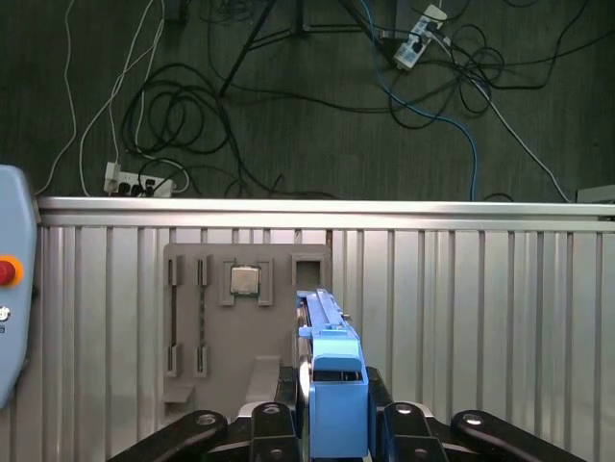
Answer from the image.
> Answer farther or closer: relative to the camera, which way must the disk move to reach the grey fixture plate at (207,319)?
farther
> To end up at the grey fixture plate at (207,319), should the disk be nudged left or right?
left
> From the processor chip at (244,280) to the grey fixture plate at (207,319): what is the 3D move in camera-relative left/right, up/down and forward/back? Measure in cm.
left by 4.9, then down by 4.9, then forward by 0.9
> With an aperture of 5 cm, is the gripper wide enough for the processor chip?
yes
